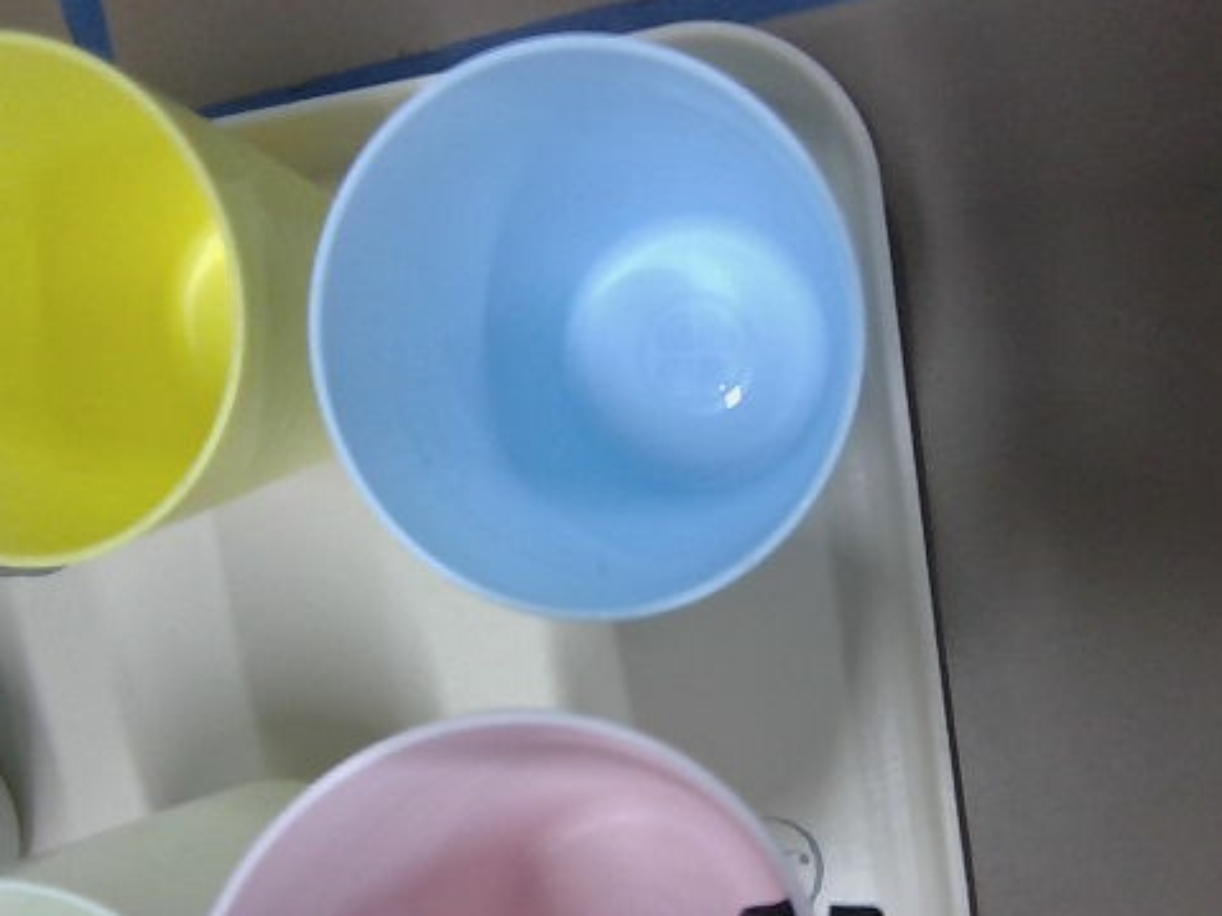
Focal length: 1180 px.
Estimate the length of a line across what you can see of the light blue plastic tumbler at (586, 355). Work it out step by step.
True size ≈ 7.7 cm
Opposite edges: (586, 36), (586, 618)
Size in pixels = 618 - 36 = 582 px
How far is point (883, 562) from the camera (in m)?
0.236
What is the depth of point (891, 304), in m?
0.226
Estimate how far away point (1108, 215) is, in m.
0.224
